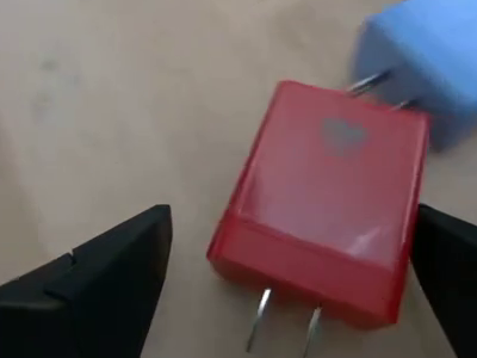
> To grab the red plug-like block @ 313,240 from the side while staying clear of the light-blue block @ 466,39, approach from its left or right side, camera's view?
left
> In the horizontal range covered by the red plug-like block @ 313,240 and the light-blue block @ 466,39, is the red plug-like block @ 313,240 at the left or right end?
left
